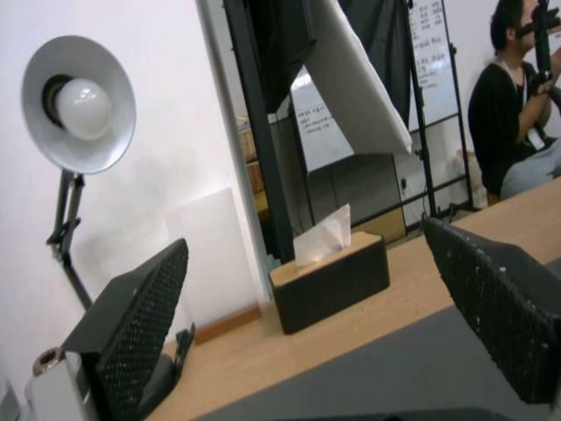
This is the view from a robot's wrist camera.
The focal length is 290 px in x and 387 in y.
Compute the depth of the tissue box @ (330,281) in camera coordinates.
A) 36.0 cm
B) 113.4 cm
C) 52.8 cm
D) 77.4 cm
C
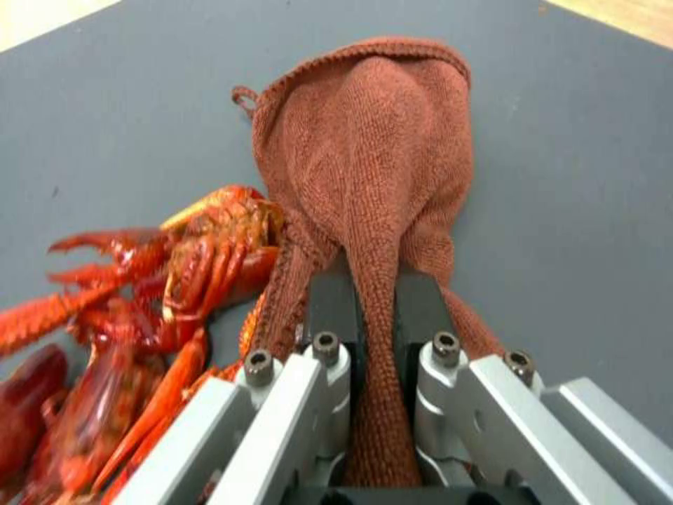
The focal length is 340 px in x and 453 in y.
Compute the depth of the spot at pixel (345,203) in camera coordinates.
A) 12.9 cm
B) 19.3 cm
A
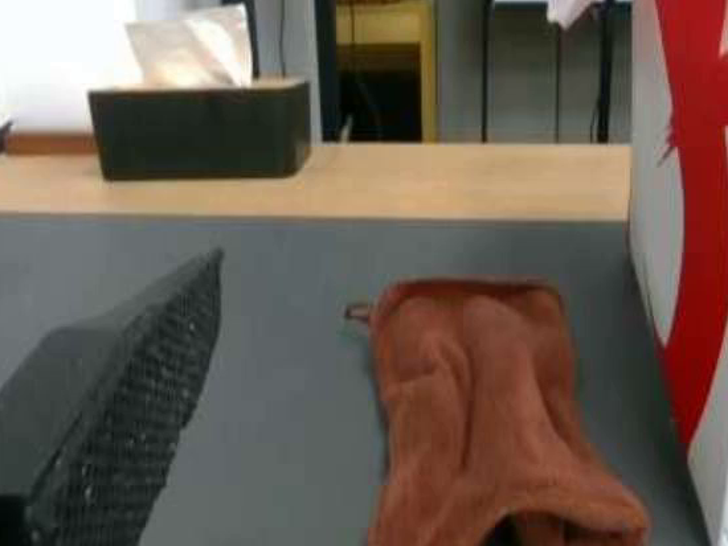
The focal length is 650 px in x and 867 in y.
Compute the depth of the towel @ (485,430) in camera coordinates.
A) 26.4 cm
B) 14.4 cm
A
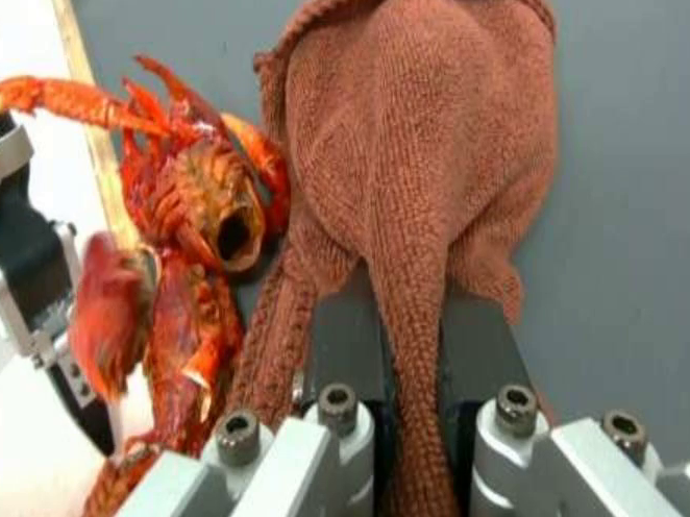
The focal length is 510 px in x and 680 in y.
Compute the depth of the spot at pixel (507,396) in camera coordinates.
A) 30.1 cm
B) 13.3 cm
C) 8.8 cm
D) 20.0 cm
C
